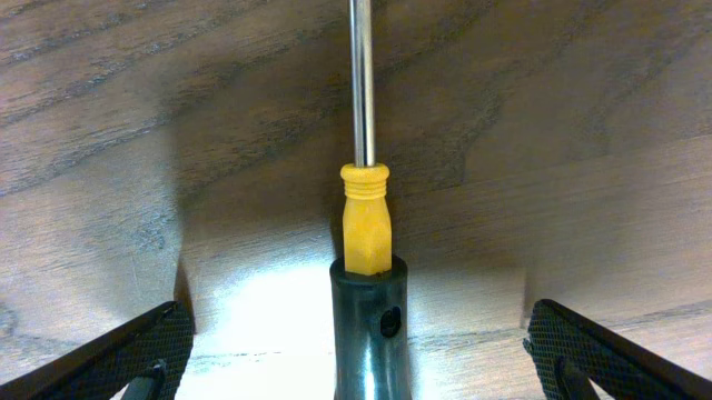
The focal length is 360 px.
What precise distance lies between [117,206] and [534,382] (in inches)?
4.92

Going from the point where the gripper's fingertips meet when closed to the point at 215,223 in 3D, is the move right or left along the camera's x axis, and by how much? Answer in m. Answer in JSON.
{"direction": "left", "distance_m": 0.034}

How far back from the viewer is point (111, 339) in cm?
7.0

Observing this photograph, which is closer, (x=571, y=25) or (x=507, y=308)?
(x=571, y=25)

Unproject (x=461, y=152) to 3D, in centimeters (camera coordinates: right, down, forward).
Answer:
(2.6, -1.1, 8.6)

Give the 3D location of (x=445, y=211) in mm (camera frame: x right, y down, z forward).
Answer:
(23, 3, 90)

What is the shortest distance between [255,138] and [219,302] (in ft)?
0.148

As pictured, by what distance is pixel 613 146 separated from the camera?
86mm

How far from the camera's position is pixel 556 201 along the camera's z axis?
9.0 centimetres

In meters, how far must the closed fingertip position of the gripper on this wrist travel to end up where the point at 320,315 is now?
0.009

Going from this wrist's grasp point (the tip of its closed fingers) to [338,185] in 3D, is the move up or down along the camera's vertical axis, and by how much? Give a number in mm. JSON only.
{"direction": "up", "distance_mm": 38}

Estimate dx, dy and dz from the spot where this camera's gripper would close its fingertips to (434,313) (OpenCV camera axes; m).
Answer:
(0.023, -0.003, 0.004)

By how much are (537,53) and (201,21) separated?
7.3cm

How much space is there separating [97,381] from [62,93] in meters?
0.061

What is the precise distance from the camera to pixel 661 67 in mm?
81

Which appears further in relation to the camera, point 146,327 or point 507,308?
point 507,308

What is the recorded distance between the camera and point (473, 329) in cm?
10.0

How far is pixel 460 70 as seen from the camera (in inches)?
3.16

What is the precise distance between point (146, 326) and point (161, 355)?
0.40 inches

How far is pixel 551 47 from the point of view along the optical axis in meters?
0.079

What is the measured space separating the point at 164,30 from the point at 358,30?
0.135 ft

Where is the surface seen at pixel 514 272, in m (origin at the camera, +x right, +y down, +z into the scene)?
(0.043, 0.020, 0.095)

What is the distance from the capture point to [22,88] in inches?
3.08

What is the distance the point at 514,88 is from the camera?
82 millimetres
